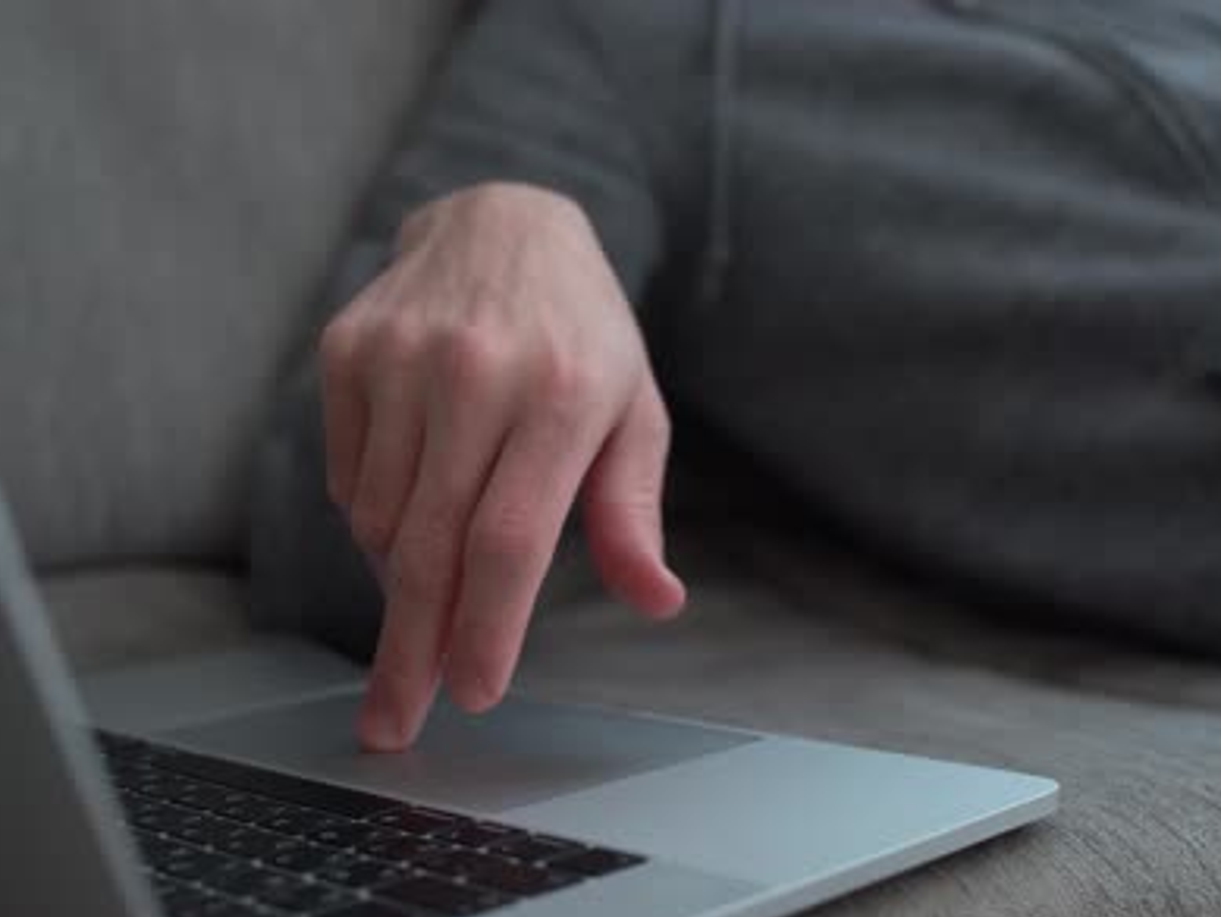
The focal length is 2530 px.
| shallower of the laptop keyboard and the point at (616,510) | The laptop keyboard. |
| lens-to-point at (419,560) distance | 25 in. |
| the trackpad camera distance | 26 in. |
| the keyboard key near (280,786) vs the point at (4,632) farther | The keyboard key near (280,786). |
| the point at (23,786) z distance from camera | 18 in. |
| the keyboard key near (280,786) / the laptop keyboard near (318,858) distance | 3 in. |
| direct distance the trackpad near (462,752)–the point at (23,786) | 8 in. |
